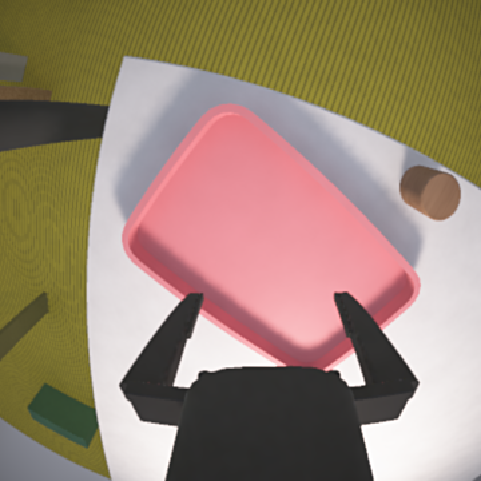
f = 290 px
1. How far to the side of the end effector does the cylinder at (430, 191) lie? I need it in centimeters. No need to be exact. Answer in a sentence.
The lateral move that lines the hand up with the cylinder at (430, 191) is 14 cm right.
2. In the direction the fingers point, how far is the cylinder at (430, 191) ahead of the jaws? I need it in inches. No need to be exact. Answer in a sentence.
In the pointing direction, the distance still to close between the jaws and the cylinder at (430, 191) is 4 in.
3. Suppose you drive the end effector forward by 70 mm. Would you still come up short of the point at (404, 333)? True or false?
true
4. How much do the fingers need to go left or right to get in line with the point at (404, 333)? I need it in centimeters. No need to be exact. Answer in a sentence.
The arm's lateral step to align the jaws with the point at (404, 333) is 18 cm right.
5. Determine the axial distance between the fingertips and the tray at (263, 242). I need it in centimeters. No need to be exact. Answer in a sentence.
The forward distance from the fingertips along the approach axis to the tray at (263, 242) is 14 cm.
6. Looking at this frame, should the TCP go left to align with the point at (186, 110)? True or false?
true
